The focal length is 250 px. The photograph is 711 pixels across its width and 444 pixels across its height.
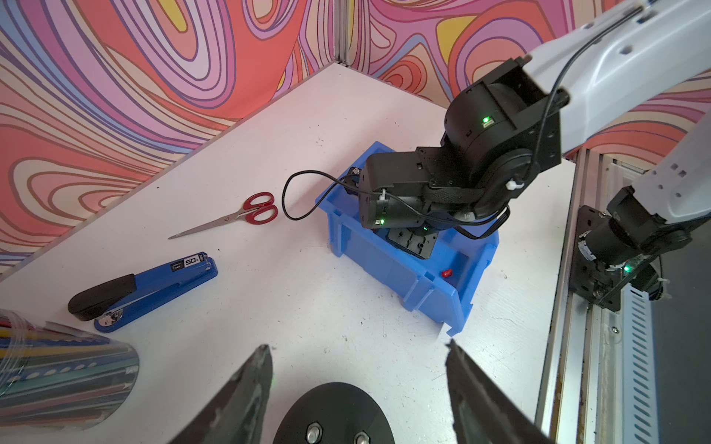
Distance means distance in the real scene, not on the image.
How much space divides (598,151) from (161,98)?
97.5cm

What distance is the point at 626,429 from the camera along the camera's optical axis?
307 mm

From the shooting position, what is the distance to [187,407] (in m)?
0.30

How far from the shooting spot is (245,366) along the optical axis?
0.267ft

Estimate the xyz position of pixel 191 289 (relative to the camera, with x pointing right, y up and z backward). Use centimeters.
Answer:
(-24.8, -9.9, -37.2)

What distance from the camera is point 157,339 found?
33.5 cm

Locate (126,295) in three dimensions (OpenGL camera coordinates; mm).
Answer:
(-293, -92, -316)

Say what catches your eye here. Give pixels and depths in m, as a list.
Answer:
- bin [384, 264]: 0.339 m
- blue stapler [143, 288]: 0.324 m

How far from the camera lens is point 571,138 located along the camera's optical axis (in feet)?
0.63

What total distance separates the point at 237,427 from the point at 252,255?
363 millimetres

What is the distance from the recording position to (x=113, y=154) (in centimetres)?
43.8

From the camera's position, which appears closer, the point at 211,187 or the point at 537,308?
the point at 537,308

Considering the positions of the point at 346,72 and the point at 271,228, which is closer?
the point at 271,228

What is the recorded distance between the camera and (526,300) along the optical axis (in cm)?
39.4

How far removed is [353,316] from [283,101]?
1.798ft

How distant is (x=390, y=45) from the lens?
73.0 centimetres

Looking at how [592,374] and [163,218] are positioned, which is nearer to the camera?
[592,374]

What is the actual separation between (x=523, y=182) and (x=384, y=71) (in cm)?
72.2
